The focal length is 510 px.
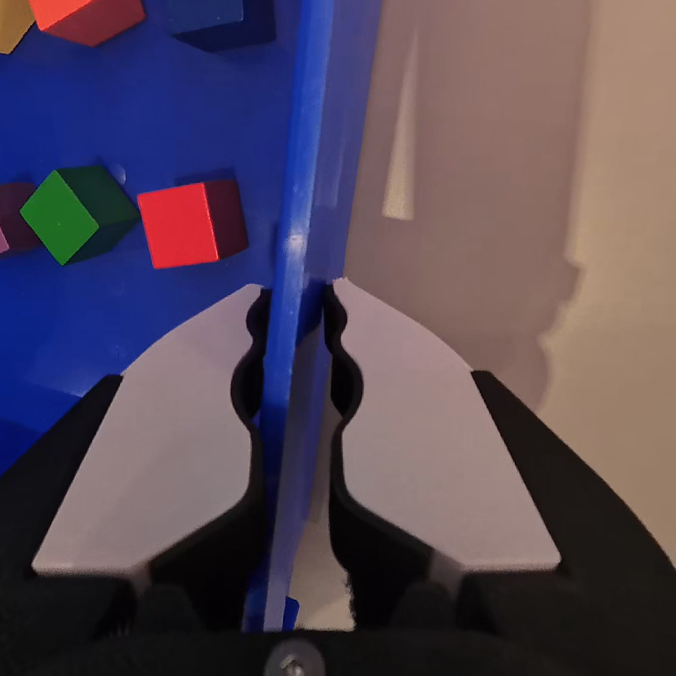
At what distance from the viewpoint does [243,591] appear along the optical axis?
12.6 centimetres

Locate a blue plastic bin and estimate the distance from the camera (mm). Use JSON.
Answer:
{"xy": [116, 118], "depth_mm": 180}

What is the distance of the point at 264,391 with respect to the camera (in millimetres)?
110

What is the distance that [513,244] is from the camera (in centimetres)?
16.8

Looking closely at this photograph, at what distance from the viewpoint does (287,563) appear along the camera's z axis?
161mm

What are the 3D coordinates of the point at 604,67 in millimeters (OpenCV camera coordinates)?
(74, -77, 147)

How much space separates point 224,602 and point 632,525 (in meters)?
0.086

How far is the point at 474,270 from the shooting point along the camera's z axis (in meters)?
0.173

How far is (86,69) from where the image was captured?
17.7cm

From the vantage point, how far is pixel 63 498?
70 mm

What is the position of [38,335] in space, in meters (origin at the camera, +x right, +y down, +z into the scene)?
(-0.138, -0.001, 0.222)

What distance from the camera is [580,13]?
14.4cm
